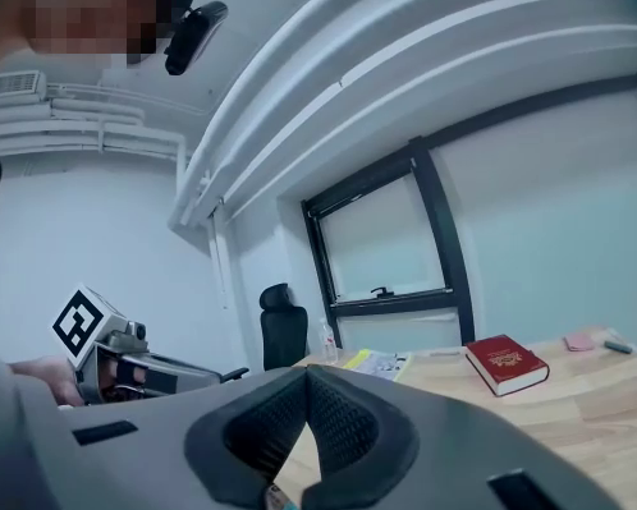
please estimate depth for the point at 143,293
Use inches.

51.7 inches.

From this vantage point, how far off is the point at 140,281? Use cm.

131.5 centimeters.

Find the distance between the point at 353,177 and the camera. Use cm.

128.8 centimeters.

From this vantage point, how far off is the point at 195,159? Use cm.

102.0 centimeters.

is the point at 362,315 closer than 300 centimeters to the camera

Yes.

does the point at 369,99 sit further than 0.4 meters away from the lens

Yes.

